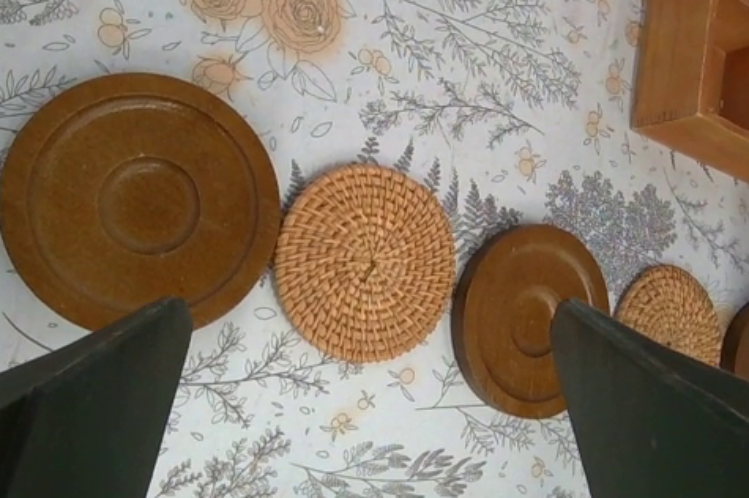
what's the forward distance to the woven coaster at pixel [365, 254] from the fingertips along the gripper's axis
10.4 centimeters in the pointing direction.
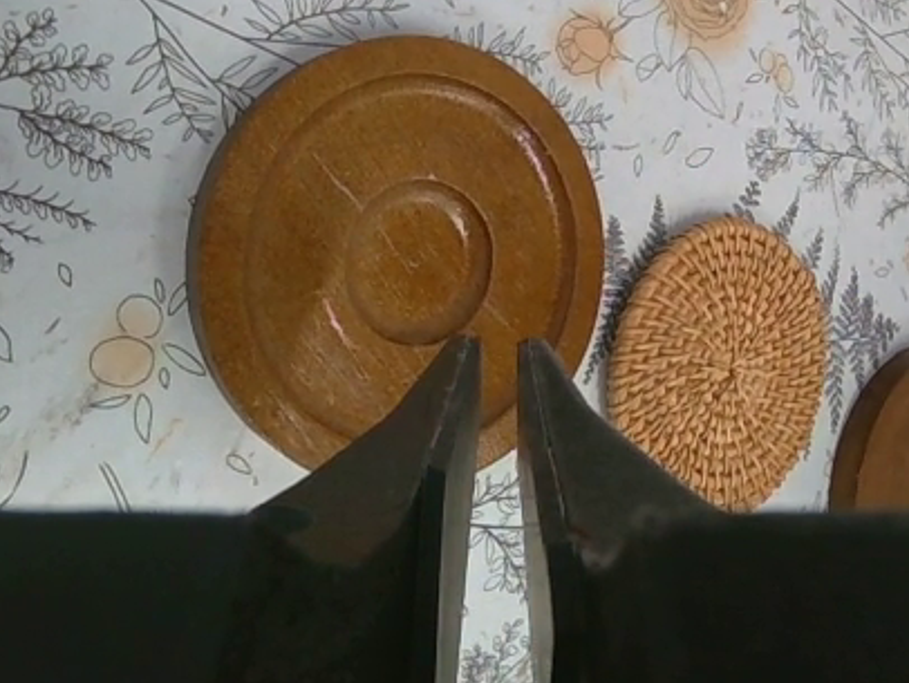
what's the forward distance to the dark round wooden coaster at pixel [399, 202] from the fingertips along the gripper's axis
6.1 centimeters in the pointing direction.
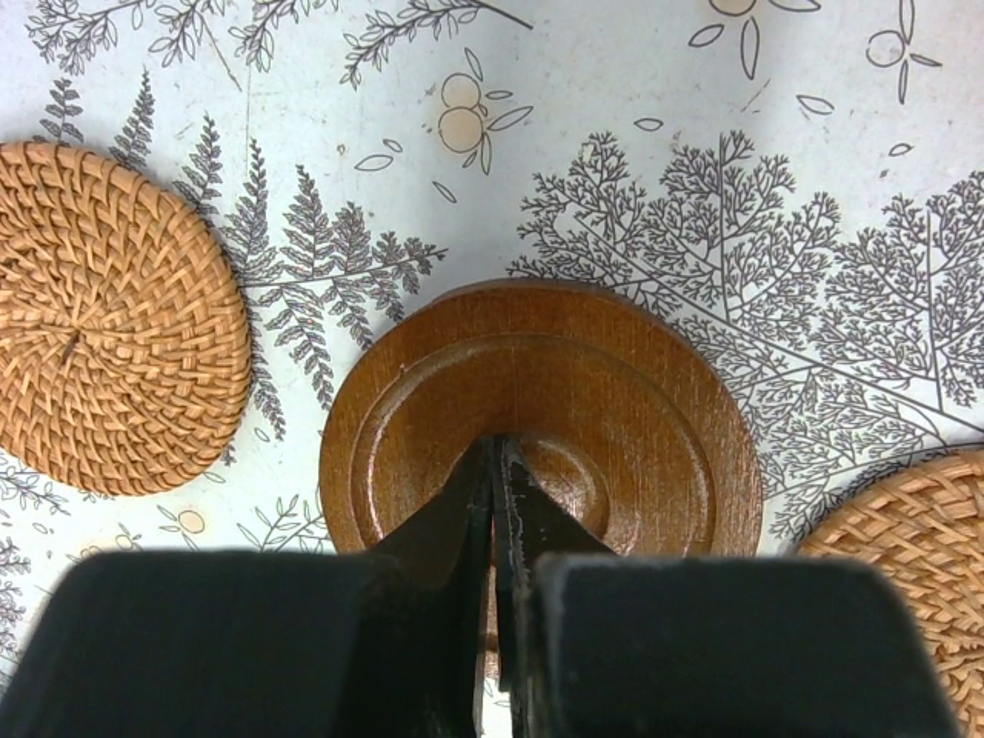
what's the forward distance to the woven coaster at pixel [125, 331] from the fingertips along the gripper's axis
2.9 centimeters in the pointing direction.
